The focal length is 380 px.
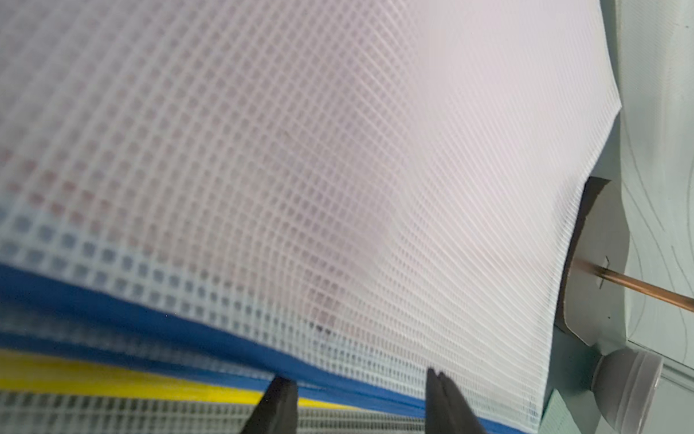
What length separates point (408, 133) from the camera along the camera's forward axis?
0.381 feet

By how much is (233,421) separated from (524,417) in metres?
0.220

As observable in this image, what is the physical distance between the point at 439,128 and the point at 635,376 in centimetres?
52.6

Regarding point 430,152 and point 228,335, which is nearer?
point 228,335

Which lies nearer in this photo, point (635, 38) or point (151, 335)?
point (151, 335)

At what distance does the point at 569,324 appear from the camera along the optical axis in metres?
0.296

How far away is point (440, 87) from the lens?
0.396 feet

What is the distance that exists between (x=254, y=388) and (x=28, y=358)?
0.054 m

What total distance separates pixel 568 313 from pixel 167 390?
28.1 centimetres

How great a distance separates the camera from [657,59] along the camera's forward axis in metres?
0.282

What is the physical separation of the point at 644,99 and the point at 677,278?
0.296 meters

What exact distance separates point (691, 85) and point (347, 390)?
13.58 inches

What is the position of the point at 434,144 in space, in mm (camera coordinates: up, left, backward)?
(23, -29, -126)

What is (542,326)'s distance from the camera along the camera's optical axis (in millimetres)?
251

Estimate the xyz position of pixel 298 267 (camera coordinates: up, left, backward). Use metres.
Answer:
(-0.013, 0.014, -0.114)

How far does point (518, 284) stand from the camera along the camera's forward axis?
21.1 centimetres

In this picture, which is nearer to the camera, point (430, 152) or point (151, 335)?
point (151, 335)

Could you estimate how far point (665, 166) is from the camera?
0.358 m

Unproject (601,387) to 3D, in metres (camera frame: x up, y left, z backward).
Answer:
(-0.210, -0.340, -0.512)

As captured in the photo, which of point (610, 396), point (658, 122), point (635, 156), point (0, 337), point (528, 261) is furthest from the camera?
point (610, 396)

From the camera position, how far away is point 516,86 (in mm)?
162

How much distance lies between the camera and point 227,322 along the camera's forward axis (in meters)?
0.103

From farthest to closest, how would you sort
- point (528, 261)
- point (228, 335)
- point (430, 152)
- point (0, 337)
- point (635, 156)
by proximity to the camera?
point (635, 156) → point (528, 261) → point (430, 152) → point (228, 335) → point (0, 337)
